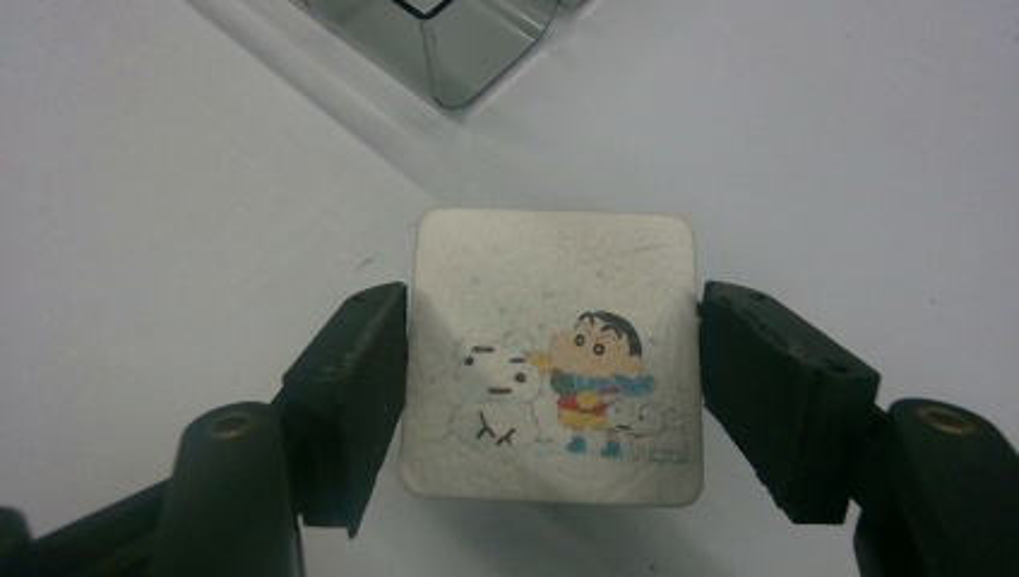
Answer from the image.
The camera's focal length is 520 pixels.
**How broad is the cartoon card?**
5.1 cm

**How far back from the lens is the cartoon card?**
9.1 cm

